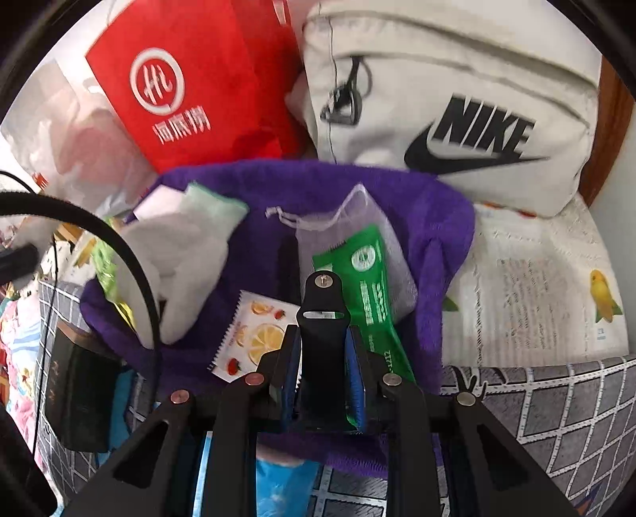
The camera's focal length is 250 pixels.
Q1. How far is the spot at x=333, y=247 from me, looking through this camera? Use mm.
A1. 180

Q2. Okay, the spot at x=166, y=240 versus the spot at x=334, y=230: which one's closer to the camera?
A2. spot at x=166, y=240

Q3. Report the point-to-point distance between the spot at x=349, y=110 and the spot at x=289, y=314. Use mm.
A3. 165

Q4. What depth would a depth sensor at the camera report for the spot at x=364, y=257? Use mm.
A4. 157

Q5. is the spot at x=289, y=314 further away than 210 millimeters from cam
Yes or no?
A5. no

